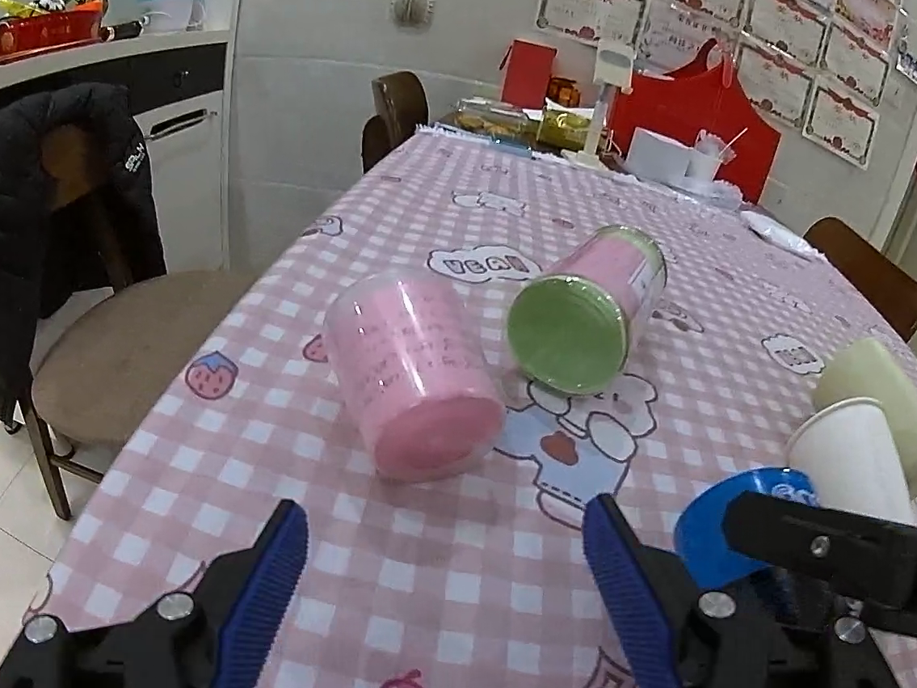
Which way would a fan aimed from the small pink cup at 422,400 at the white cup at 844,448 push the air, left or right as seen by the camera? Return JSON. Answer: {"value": "right"}
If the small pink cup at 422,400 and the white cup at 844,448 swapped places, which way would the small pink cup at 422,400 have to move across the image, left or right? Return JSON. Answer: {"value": "right"}
